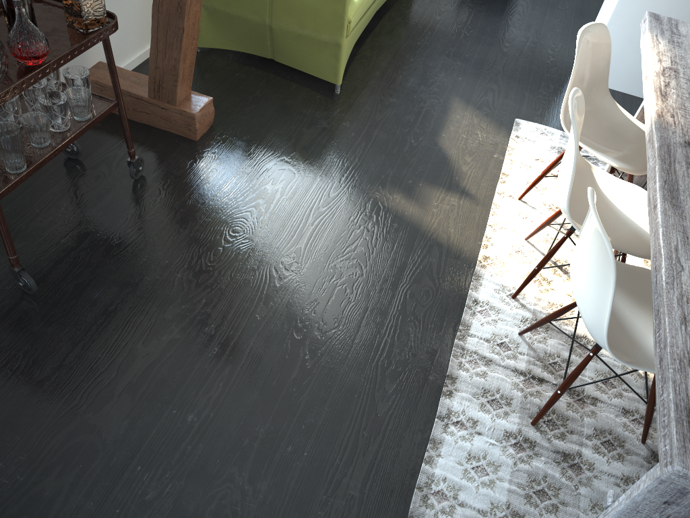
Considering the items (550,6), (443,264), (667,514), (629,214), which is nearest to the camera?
(667,514)

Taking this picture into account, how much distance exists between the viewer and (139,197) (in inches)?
100

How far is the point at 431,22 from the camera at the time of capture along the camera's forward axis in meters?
4.22

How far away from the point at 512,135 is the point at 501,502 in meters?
2.11

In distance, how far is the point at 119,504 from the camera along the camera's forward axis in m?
1.67

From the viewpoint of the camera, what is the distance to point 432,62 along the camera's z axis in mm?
3800

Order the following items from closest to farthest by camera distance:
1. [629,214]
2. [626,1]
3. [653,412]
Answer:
[653,412] < [629,214] < [626,1]

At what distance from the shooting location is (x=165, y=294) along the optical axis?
2.21 m

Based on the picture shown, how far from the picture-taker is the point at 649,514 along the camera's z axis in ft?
5.24

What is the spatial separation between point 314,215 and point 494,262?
807 mm

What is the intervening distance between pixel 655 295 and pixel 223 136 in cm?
211

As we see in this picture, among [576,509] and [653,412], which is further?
[653,412]

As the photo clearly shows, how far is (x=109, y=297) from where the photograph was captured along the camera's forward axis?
7.10 ft

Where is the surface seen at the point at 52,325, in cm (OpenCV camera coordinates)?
(-100, 23, 205)

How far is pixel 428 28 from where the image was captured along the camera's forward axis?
414 cm

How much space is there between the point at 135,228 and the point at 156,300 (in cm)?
39

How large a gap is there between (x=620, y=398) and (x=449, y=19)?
3.10 m

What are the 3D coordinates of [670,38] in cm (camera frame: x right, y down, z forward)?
(140, -95, 257)

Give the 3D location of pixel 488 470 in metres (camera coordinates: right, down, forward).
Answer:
(0.46, 0.67, 1.90)

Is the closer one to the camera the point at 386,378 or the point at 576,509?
the point at 576,509

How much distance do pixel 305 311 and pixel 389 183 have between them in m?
0.91

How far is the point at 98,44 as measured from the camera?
9.59ft
